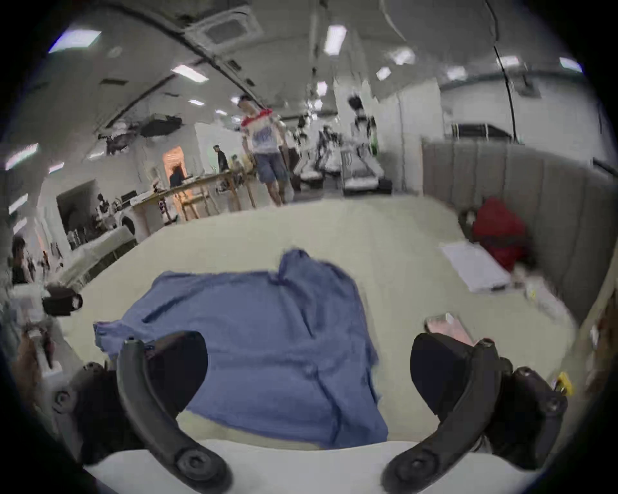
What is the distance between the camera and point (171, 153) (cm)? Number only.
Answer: 543.4
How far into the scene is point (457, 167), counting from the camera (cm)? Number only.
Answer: 58.8
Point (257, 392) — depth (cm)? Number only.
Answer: 20.5
